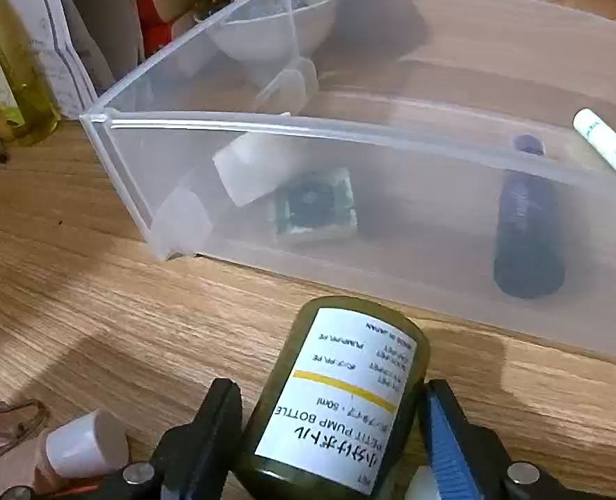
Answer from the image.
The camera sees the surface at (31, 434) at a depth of 136 mm.
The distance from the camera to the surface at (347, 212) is 125 mm.
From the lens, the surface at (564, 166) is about 85 mm away.
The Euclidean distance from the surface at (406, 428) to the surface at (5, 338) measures 189 mm.
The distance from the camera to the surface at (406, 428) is 101 mm.
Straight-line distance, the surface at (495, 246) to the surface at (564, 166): 33 mm.
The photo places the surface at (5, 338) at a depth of 171 mm.
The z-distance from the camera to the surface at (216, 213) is 151 mm.
